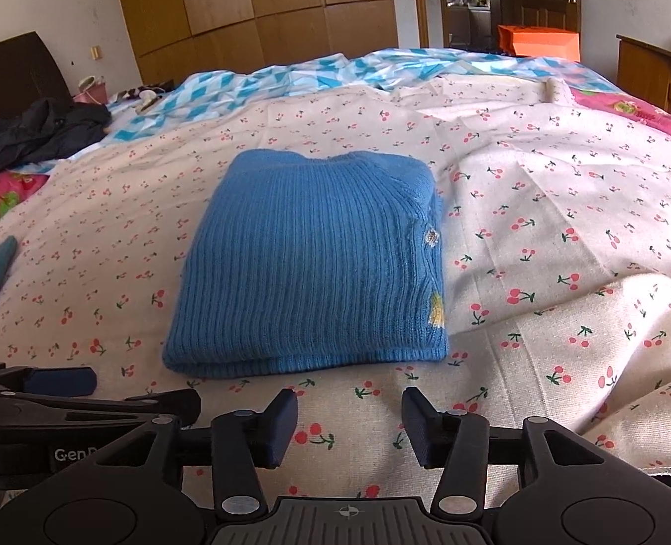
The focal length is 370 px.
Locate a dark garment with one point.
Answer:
(32, 133)

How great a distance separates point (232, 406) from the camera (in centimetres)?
19.1

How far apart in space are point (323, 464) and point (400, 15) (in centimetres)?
262.0

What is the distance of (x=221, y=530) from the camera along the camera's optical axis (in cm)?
4.6

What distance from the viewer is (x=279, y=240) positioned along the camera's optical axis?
0.767 ft

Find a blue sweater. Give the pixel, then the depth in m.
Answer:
[310, 262], 0.219 m

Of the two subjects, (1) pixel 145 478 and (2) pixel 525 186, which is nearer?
(1) pixel 145 478

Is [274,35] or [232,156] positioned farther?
[274,35]

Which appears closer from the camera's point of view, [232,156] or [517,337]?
[517,337]

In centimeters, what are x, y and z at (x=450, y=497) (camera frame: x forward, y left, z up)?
(5.4, -2.0, -3.9)

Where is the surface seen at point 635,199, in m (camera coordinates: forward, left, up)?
(0.267, -0.288, 0.080)

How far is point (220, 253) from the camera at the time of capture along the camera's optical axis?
0.237 m

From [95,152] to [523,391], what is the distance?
91.4cm

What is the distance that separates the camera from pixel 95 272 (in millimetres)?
320

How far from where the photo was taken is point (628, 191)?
0.912 feet

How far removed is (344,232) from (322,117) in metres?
0.355

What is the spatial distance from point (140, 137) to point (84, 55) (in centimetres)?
147.7

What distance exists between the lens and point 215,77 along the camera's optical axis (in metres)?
1.082

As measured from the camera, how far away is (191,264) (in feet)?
0.791

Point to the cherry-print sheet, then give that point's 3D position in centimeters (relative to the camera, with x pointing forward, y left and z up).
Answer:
(572, 203), at (26.0, -19.6, 6.3)
